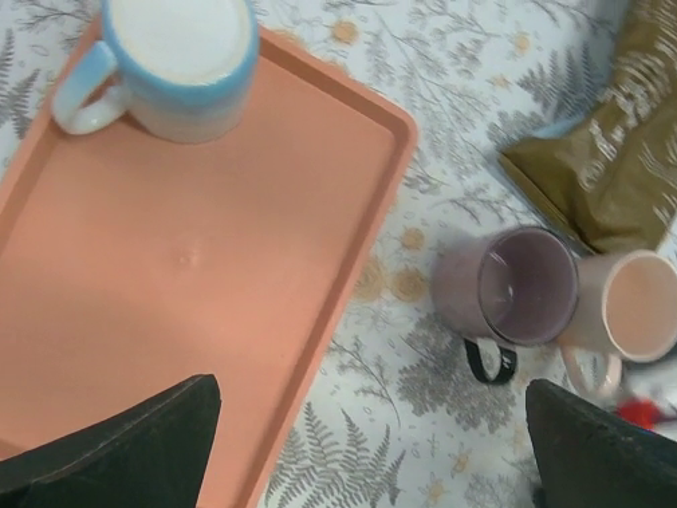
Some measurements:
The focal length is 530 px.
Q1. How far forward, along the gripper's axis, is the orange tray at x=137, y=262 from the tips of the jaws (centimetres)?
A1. 18.3 centimeters

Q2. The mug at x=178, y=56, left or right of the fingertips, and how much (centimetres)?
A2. Left by 10.6 centimeters

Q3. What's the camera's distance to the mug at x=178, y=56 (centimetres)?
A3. 28.0 centimeters

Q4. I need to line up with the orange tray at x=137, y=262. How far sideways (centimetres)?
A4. Left by 16.5 centimeters

